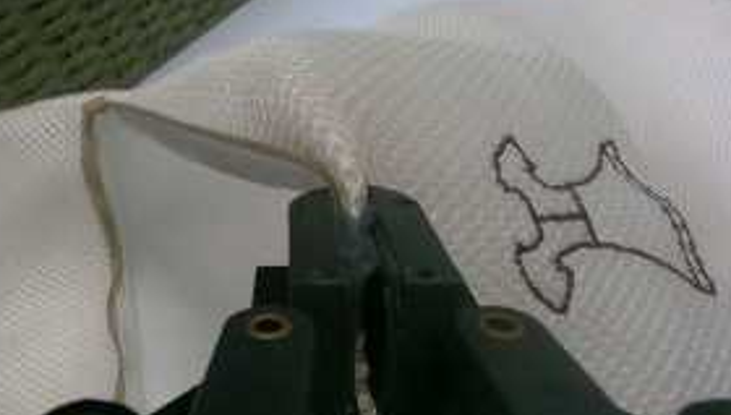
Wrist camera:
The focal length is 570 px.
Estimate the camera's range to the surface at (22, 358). 9.7 inches
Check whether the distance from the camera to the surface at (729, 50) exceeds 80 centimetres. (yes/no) no
